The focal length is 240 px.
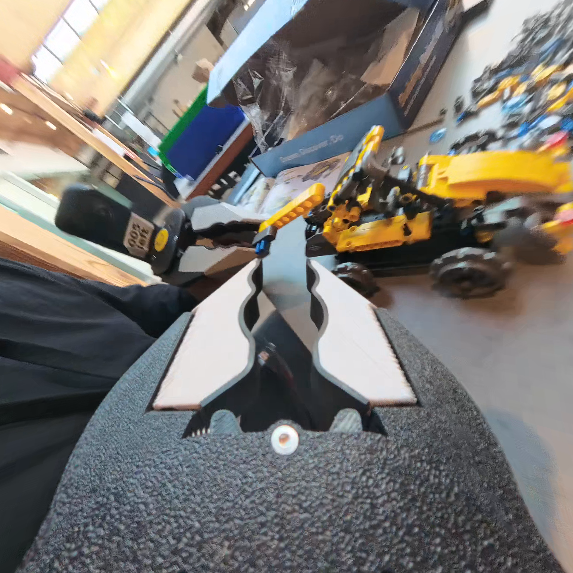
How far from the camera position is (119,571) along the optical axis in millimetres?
36

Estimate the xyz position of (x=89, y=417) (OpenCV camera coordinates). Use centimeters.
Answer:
(-17.1, 11.4, 20.8)

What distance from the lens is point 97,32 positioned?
4.29 metres

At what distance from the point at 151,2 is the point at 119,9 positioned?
567mm

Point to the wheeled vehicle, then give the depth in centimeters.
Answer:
(418, 217), 17.3 centimeters

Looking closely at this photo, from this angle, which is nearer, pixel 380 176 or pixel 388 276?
pixel 380 176

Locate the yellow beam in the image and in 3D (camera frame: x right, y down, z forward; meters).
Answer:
[294,206], at (0.005, -0.049, 0.148)

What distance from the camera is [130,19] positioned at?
14.382 feet

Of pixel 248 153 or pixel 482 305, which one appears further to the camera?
pixel 248 153

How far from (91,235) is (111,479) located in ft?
0.73

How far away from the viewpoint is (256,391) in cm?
7.8

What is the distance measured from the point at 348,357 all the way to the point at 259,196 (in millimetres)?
488

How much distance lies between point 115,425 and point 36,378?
0.23 metres

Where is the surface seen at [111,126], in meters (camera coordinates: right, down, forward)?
(-3.598, -3.290, 4.950)

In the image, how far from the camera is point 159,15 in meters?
4.49

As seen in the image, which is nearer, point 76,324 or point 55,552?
point 55,552

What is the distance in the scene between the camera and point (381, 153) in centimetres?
32.1

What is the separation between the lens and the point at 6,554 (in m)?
0.14

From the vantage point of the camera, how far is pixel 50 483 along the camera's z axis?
16.3cm
